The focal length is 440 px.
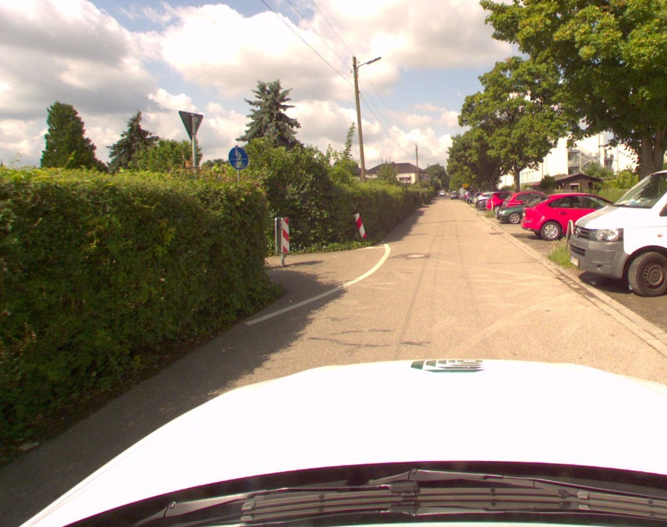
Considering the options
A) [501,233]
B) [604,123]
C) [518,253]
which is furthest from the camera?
[501,233]

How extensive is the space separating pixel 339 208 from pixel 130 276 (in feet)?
29.9

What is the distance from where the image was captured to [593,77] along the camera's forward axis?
683cm

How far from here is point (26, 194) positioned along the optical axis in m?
3.50

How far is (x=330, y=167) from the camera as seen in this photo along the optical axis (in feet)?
42.3

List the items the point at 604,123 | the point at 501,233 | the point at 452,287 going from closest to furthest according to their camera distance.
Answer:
the point at 452,287, the point at 604,123, the point at 501,233

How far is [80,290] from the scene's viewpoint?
155 inches

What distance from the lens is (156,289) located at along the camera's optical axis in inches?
178

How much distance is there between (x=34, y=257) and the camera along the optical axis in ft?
11.5

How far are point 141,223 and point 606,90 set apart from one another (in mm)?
7403

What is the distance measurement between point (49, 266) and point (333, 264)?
263 inches

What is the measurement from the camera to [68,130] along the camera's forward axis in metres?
52.8

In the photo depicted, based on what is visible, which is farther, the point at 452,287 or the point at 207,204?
the point at 452,287

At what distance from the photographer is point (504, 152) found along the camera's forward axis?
2195 centimetres

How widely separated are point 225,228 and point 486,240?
9.75 meters

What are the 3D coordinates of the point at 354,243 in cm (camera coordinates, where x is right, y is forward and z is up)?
(70, 1296, 58)

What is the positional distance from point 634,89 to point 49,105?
59404 millimetres

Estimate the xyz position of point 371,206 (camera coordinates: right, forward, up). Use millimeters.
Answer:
(1342, 14748, 1855)

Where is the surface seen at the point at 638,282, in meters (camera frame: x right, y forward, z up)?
(4.28, 5.54, -0.34)

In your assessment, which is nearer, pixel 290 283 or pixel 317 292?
pixel 317 292

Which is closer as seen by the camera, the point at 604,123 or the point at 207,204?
the point at 207,204

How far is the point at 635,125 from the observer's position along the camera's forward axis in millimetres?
7394

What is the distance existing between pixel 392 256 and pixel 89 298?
7624 mm
